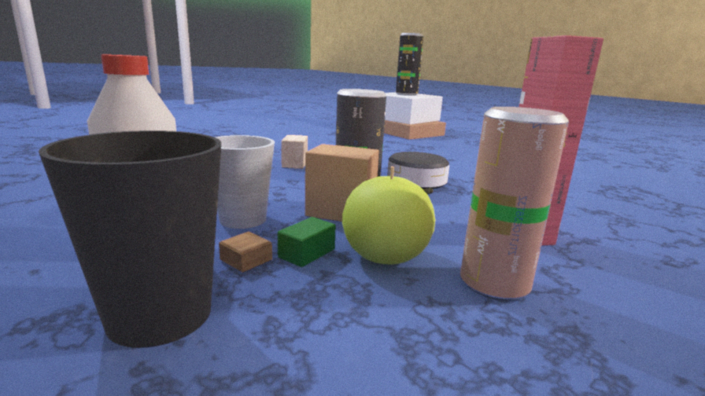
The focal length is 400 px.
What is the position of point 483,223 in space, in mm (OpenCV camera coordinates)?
(92, 18, 281)

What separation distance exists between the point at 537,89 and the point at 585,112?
0.147 ft

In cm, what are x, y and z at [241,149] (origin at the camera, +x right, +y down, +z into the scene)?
(-9.9, -4.3, 35.8)

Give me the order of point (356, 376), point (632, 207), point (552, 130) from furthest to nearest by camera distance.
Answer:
point (632, 207) → point (552, 130) → point (356, 376)

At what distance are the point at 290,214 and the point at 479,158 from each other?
0.223 meters

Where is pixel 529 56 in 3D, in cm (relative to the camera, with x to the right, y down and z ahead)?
(16.1, -12.9, 36.6)

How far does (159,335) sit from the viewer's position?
0.229 m

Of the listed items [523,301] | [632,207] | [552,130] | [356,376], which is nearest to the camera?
[356,376]

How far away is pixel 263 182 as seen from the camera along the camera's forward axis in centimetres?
38.7

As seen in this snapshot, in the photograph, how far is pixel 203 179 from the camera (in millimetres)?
214

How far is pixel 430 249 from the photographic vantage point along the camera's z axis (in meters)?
0.368

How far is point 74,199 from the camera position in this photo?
190mm

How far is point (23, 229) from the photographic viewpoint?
0.369 metres

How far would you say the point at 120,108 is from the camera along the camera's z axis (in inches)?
11.36

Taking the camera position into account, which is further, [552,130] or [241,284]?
[241,284]

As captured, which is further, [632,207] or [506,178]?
[632,207]

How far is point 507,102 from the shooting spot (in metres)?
1.911

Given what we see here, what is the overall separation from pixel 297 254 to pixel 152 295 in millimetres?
124

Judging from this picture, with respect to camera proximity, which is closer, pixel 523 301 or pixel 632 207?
pixel 523 301

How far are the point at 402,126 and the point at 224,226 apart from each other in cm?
57.9

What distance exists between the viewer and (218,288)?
0.954 feet

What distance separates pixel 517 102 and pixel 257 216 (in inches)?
72.50

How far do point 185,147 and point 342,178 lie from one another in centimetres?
17.4
